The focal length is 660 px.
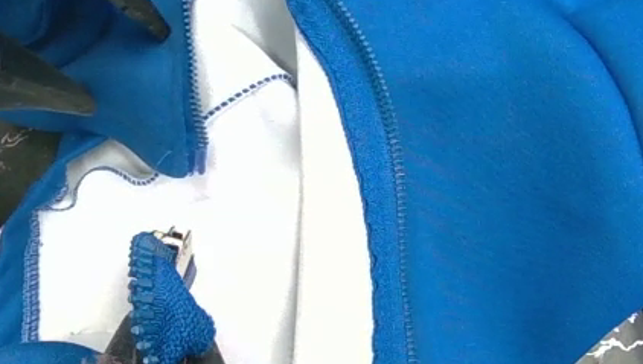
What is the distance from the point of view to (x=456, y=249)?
26.7cm

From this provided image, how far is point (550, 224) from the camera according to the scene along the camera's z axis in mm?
257

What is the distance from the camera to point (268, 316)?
253 millimetres

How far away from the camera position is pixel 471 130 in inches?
10.59

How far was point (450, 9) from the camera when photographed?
0.923 ft

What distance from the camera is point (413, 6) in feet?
0.922

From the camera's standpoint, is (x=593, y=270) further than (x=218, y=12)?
No

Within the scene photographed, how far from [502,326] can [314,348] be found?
7.8 centimetres

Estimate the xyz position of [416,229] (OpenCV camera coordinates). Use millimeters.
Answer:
(35, 19, 265)

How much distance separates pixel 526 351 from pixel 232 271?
117mm

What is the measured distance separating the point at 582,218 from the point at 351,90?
0.093 meters

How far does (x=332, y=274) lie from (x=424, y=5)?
4.58 inches

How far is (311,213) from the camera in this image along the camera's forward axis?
24.3 cm

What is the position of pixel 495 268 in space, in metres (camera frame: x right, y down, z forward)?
(0.065, 0.034, 0.265)

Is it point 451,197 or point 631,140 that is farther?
point 451,197

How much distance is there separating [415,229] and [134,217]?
0.393 ft

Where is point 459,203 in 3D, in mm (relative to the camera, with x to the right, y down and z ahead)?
(51, 9, 267)

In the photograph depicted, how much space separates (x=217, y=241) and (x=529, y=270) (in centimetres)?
11.9

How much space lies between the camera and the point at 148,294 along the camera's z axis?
10.9 centimetres

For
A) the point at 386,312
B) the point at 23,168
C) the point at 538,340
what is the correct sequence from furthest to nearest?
1. the point at 23,168
2. the point at 538,340
3. the point at 386,312

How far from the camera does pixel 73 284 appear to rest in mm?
281

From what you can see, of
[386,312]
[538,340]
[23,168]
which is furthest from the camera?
[23,168]

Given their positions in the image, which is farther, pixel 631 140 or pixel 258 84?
pixel 258 84
